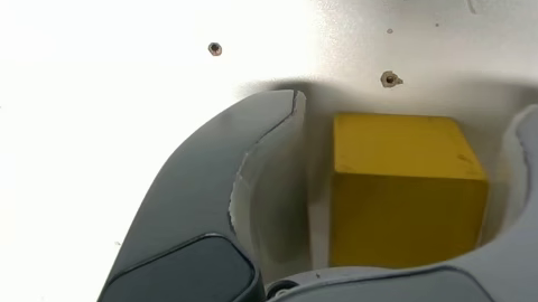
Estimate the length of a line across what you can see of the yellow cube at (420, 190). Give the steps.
Physical size ≈ 3.9 cm
Edge pixels: (331, 189), (487, 192)
Size in pixels = √((487 - 331)² + (192 - 189)²) = 156 px
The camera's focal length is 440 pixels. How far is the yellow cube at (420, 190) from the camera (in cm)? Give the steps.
Depth = focal length · physical size / size in pixels = 440 · 3.9 / 156 = 11.0 cm
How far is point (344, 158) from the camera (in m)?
0.118
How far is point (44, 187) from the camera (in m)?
0.172
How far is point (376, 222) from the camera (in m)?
0.116
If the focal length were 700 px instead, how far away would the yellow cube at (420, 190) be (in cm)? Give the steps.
Depth = focal length · physical size / size in pixels = 700 · 3.9 / 156 = 17.5 cm
